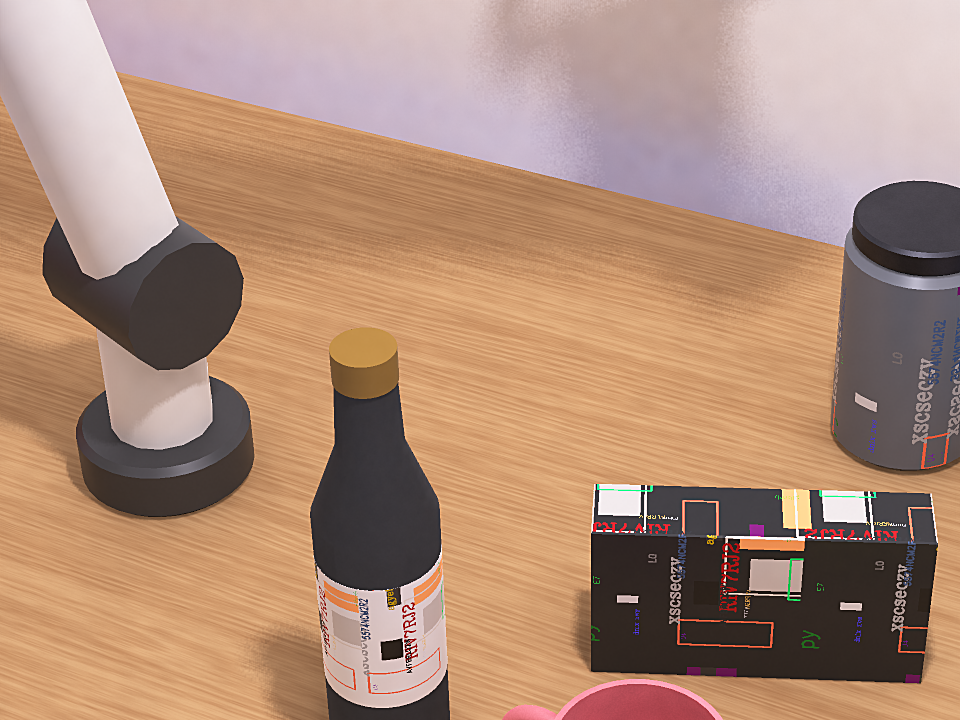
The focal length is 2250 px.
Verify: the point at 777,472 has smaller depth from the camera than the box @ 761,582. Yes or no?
no
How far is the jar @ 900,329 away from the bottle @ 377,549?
0.35 m
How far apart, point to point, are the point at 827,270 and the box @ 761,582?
0.38 m
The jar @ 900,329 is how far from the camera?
1.21 m
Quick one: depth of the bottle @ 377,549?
1.02 m
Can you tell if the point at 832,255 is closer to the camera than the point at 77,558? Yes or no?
no
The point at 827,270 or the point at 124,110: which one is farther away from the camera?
the point at 827,270
